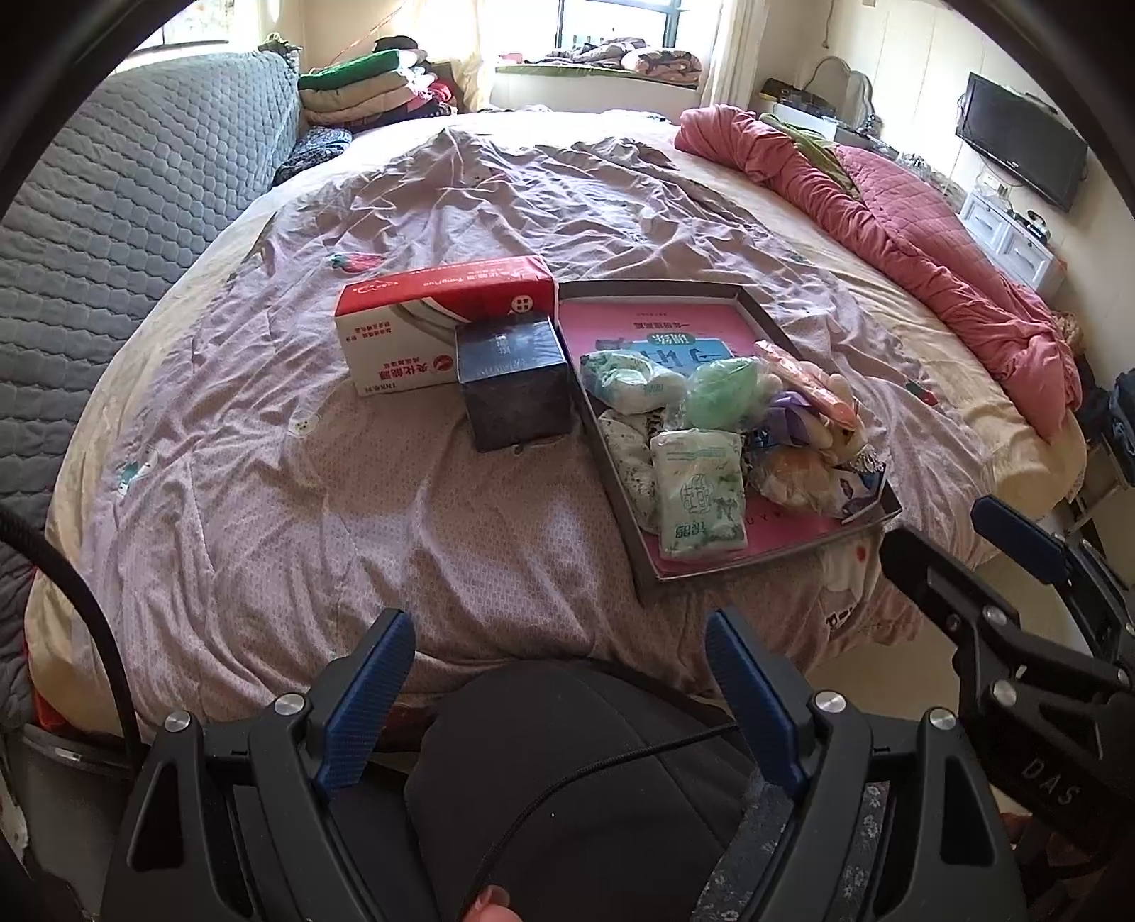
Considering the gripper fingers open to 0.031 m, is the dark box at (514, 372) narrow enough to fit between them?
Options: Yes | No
No

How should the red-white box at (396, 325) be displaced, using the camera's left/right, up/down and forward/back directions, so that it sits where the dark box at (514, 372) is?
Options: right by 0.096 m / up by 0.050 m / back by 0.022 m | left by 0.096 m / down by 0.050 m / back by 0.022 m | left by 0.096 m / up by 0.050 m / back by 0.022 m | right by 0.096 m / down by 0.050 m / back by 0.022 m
right by 0.096 m / down by 0.050 m / back by 0.022 m

